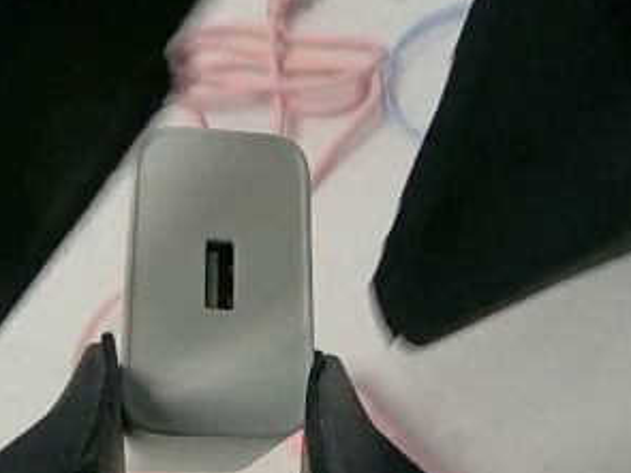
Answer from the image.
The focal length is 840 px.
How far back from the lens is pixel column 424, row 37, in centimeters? It's 58 cm away.
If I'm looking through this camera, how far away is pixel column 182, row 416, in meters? I'd say 0.11 m.
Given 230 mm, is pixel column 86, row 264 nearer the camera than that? No
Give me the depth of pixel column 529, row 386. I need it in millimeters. 405 mm from the camera.
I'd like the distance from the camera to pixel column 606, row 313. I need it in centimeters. Pixel column 606, row 313 sits about 42 cm away.
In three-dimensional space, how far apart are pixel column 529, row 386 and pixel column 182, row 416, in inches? I'd say 13 in.
